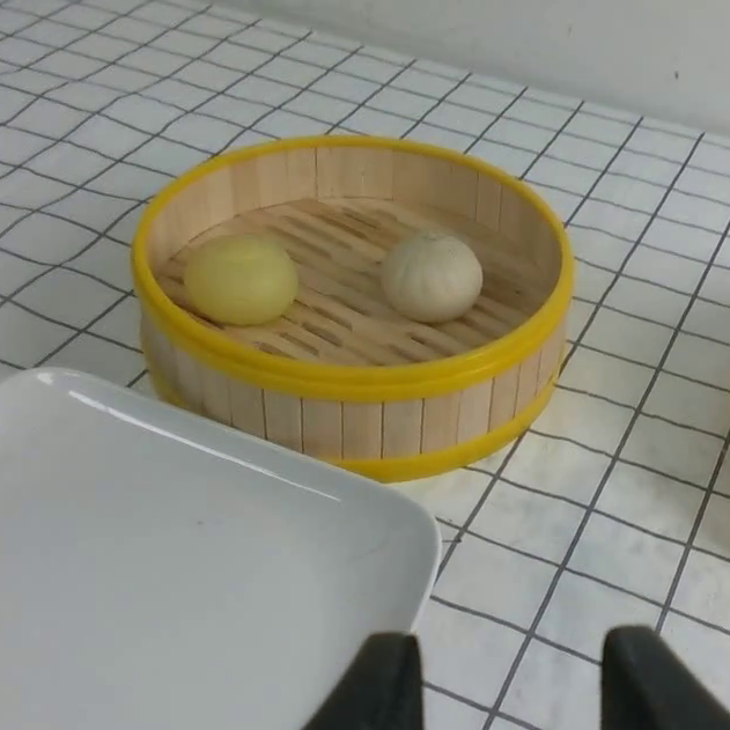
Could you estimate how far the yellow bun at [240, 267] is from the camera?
21 in, roughly.

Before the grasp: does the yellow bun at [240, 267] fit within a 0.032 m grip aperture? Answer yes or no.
no

